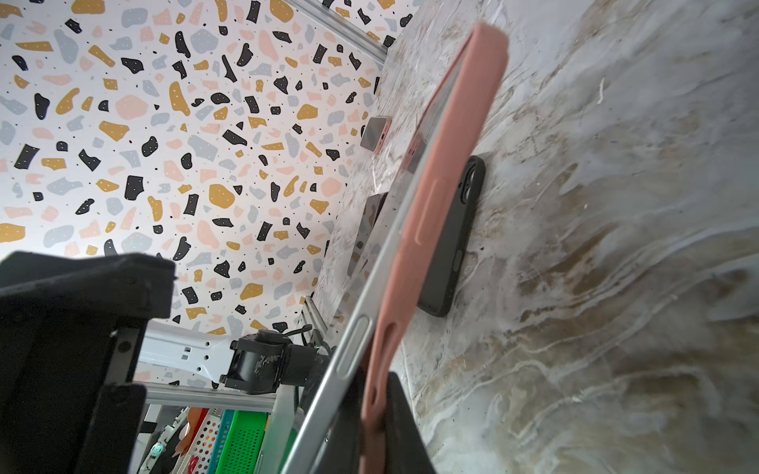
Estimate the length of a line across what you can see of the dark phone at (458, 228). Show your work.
Actual span ≈ 14.6 cm
Edges: (430, 314), (482, 160)
Span in pixels = √((482 - 430)² + (314 - 160)²) = 163 px
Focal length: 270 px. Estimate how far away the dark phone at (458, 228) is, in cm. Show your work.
Depth = focal length · actual span / span in pixels = 270 · 14.6 / 163 = 24.2 cm
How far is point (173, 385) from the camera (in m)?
0.681
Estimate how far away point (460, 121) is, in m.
0.073
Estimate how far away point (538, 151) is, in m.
0.208
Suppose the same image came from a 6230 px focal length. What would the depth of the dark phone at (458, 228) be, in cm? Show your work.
Depth = focal length · actual span / span in pixels = 6230 · 14.6 / 163 = 558.0 cm
